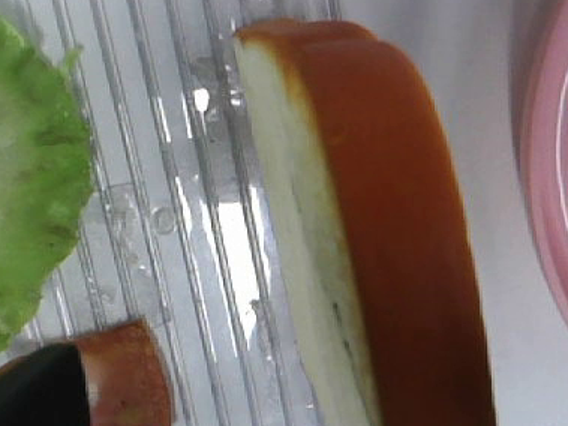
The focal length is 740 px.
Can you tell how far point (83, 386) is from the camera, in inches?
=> 4.8 inches.
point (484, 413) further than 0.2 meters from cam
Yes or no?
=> No.
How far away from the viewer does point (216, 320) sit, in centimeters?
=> 25.1 centimeters.
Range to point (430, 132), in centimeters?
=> 10.8 centimeters.
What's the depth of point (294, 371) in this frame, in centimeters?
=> 25.5 centimeters.
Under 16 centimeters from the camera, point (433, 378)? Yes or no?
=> Yes.
